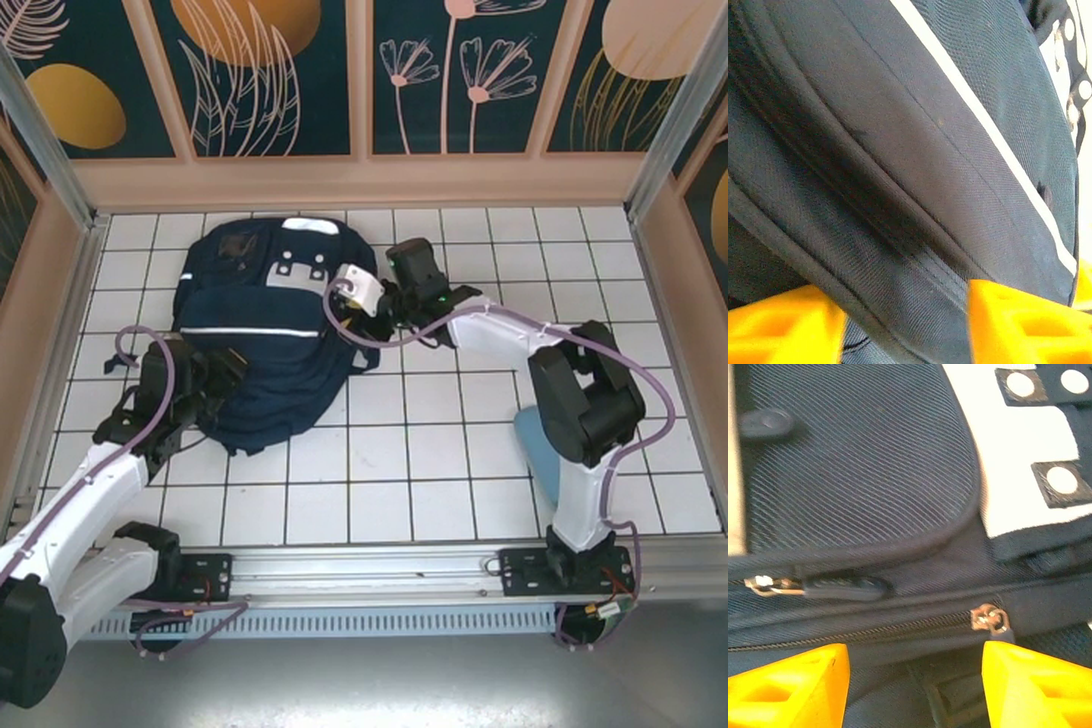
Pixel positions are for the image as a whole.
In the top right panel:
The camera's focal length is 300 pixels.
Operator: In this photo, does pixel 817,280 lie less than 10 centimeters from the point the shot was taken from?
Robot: yes
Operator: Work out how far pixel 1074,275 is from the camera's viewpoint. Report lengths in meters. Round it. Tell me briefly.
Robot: Measured from the camera, pixel 1074,275 is 0.20 meters away.
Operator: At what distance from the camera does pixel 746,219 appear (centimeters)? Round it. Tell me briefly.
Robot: Pixel 746,219 is at a depth of 7 centimeters.
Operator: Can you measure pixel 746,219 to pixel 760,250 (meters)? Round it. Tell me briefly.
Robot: From pixel 746,219 to pixel 760,250 it is 0.02 meters.
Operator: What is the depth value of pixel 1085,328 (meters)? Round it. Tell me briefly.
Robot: The estimated depth of pixel 1085,328 from the camera is 0.06 meters.
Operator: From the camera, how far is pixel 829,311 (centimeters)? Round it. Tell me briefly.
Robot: The range from the camera to pixel 829,311 is 8 centimeters.
